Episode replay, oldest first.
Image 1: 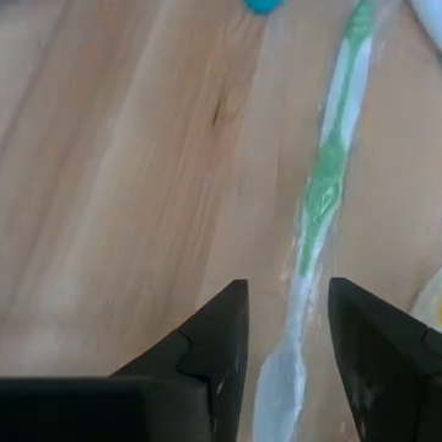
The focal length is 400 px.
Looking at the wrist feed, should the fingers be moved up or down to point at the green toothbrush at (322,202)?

Up.

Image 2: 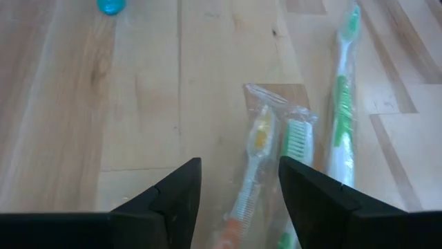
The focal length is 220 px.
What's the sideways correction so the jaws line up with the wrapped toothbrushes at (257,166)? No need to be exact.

Right: 0.01 m.

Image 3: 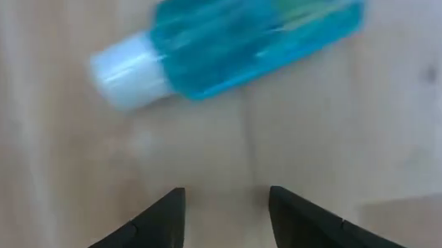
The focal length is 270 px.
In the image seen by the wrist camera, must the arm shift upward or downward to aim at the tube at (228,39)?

Up.

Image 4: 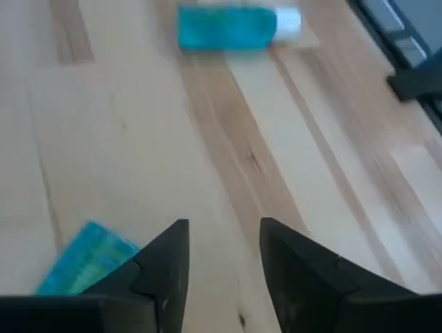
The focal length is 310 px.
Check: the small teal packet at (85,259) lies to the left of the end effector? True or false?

True.

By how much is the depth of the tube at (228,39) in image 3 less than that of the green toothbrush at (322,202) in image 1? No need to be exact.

0.06 m.

